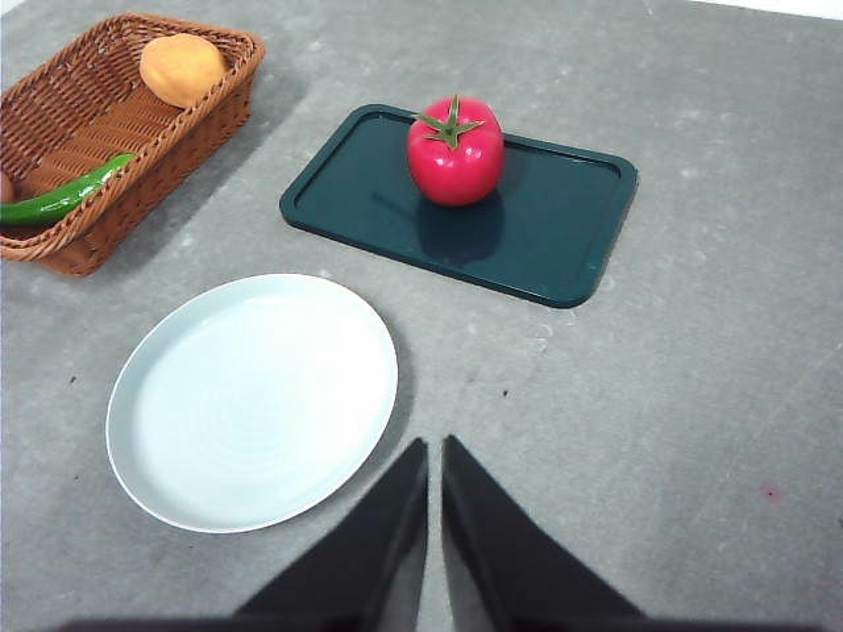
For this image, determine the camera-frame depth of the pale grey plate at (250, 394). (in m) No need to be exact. 0.39
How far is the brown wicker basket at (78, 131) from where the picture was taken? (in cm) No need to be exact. 58
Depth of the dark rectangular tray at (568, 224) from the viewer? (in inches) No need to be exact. 18
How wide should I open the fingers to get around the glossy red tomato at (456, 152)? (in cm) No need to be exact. 7
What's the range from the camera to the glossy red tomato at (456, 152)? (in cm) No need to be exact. 44
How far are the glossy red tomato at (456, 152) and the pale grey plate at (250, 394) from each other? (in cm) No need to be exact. 23
